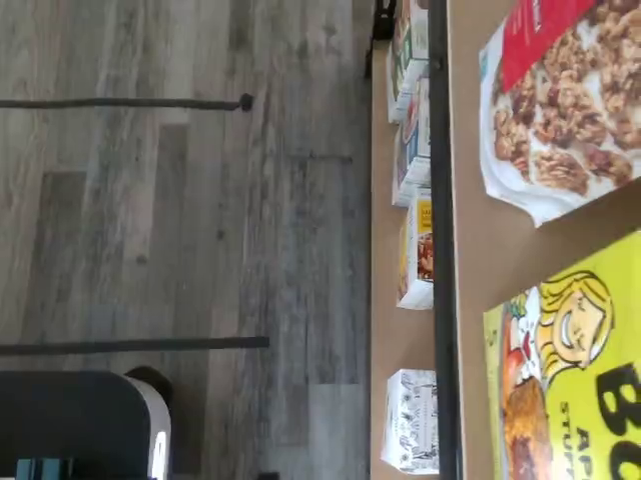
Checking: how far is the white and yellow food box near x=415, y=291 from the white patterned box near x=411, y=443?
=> 0.212 m.
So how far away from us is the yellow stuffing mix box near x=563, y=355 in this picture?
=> 0.230 m.
